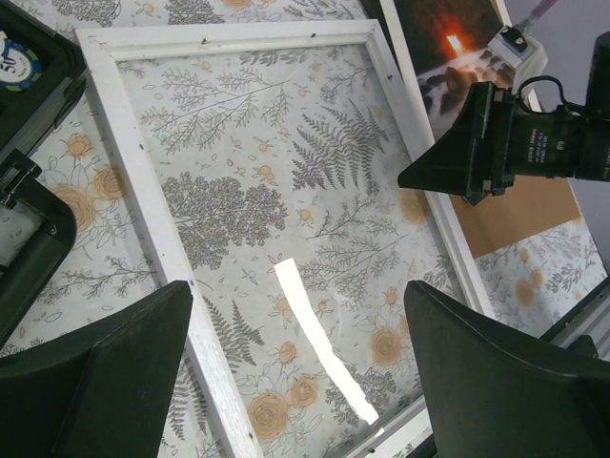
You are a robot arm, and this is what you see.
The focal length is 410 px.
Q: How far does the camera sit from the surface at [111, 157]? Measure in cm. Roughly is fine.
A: about 34 centimeters
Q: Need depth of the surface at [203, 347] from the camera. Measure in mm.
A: about 318 millimeters
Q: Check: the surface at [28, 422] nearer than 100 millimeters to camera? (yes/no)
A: yes
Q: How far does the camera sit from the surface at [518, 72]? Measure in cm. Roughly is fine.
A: about 38 centimeters
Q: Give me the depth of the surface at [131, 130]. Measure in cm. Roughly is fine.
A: about 33 centimeters
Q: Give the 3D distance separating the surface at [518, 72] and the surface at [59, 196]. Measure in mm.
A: about 410 millimeters
